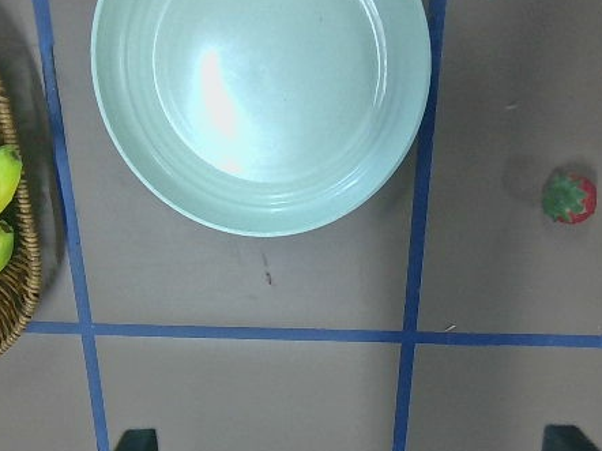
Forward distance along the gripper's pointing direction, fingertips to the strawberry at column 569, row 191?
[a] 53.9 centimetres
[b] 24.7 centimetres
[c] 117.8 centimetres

b

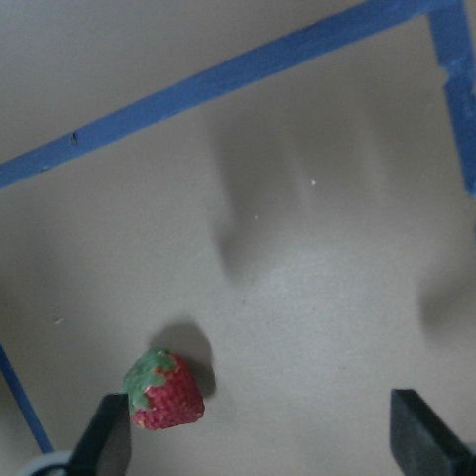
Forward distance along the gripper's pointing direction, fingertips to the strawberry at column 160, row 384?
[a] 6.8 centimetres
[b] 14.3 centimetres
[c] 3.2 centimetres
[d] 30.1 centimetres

c

